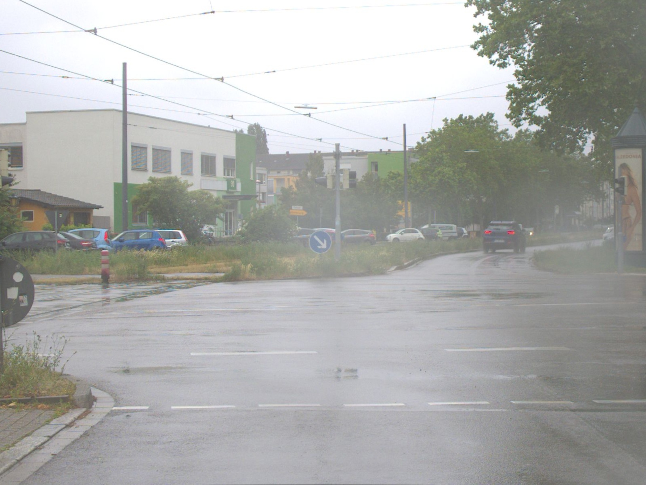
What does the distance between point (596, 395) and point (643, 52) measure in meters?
45.2

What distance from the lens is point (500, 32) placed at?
181 feet

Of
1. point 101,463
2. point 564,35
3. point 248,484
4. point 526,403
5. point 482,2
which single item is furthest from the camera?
point 482,2

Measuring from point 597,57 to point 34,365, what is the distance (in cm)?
3996

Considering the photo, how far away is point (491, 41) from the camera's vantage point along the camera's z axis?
55.3 m

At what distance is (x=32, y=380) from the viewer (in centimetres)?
1111

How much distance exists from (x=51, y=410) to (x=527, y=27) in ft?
137

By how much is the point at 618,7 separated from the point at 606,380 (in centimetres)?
3786

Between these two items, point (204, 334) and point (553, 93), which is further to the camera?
point (553, 93)

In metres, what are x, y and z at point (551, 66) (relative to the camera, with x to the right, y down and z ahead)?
(8.68, -6.61, 52.56)

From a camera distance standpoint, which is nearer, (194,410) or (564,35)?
(194,410)

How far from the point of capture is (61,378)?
11831mm

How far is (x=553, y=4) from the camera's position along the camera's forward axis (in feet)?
168

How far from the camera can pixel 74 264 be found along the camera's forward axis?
41143mm

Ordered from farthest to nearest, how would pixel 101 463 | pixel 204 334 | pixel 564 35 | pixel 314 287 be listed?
pixel 564 35, pixel 314 287, pixel 204 334, pixel 101 463

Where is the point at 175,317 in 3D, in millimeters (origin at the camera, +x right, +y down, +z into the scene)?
(-2215, 1111, 20786)

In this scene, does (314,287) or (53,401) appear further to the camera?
(314,287)

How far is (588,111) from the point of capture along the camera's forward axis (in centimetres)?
5558

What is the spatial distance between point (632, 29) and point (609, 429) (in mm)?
40720

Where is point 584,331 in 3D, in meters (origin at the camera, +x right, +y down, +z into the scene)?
(3.47, 1.17, 18.39)

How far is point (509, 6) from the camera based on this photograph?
54551mm

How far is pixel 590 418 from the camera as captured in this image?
10664 mm

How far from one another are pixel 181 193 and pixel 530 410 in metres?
66.9
